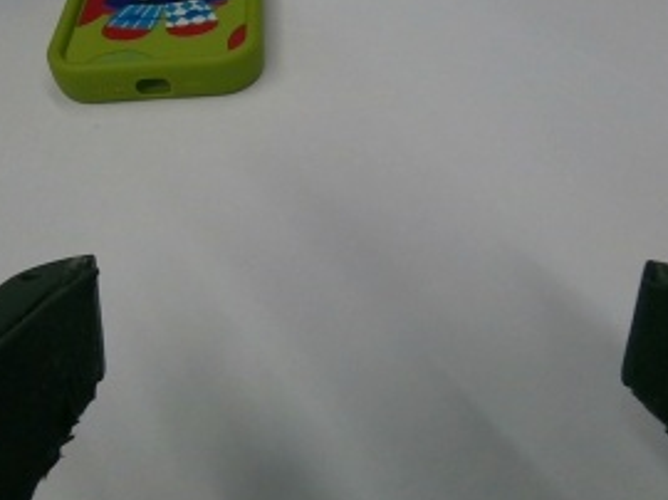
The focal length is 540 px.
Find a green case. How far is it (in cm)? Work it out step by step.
Location: (157, 33)
Opposite edges: (60, 18), (261, 18)
Size in the image = 261 - 60 = 201 px
Real size ~ 7.5 cm
Distance from the camera = focal length * real size / size in the image = 540 * 7.5 / 201 = 20.1 cm
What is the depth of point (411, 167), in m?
0.168
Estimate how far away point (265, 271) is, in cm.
14.8
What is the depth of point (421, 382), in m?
0.129
